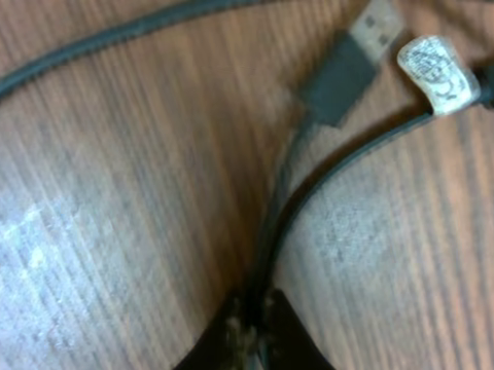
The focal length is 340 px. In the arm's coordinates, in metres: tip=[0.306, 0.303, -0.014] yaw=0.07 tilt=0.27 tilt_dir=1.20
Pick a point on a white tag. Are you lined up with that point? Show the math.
White tag: pixel (428, 61)
Going straight down, the gripper lands at: (255, 304)
Offset right in the picture: about 0.041 m
Offset up in the picture: about 0.066 m
Picture right, in the arm's axes = (cos(yaw), sin(yaw)) = (cos(0.07), sin(0.07)) = (0.998, 0.070)
Picture up, in the arm's axes = (-sin(yaw), cos(yaw)) = (-0.070, 0.998)
Move = offset right * picture right + offset up * picture up = 0.041 * (0.998, 0.070) + 0.066 * (-0.070, 0.998) = (0.036, 0.069) m
Goal = tip + move = (0.306, 0.303) + (0.036, 0.069) = (0.342, 0.372) m
Length of the move = sqrt(0.036^2 + 0.069^2) = 0.078 m
Lined up (within 0.02 m)? 0.078 >= 0.02, so no
